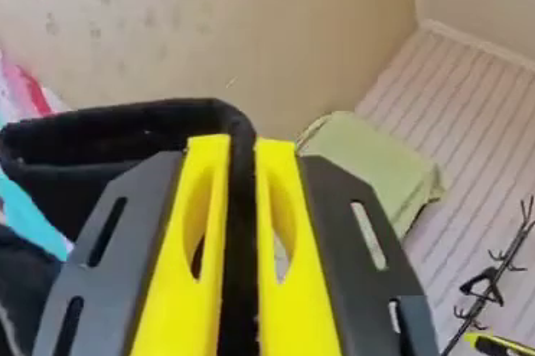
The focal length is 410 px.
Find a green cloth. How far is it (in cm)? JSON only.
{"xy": [400, 175], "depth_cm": 284.3}
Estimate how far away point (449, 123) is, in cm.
335.4
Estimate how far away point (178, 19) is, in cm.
210.6
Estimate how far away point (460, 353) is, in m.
2.607
